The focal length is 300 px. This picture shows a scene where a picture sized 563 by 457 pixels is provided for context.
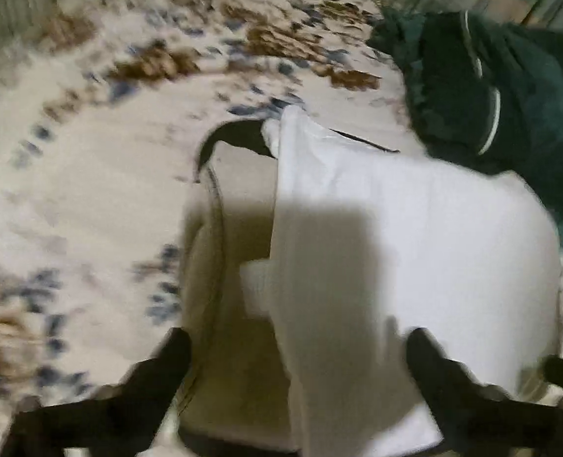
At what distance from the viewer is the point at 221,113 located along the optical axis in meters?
0.402

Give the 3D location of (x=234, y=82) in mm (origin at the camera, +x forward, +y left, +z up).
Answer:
(443, 78, 236)

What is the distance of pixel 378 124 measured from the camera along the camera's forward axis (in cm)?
46.9

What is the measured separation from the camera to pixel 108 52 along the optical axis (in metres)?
0.442

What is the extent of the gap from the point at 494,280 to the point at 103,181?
396 mm

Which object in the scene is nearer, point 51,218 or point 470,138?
point 51,218

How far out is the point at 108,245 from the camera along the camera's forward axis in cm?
28.2

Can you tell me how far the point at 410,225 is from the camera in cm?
16.9

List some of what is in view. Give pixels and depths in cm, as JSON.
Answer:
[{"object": "floral bed cover", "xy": [48, 218], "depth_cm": 27.8}, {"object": "white garment", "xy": [402, 248], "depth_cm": 16.2}]

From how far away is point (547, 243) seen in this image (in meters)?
0.153

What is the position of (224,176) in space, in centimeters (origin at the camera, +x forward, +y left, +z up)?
(18.6, 3.6, 3.2)

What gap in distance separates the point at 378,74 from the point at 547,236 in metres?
0.515

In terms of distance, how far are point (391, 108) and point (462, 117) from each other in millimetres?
136

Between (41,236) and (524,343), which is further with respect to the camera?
(41,236)

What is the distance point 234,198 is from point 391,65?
1.992 feet

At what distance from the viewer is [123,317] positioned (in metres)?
0.254

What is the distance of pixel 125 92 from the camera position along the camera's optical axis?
0.392 metres
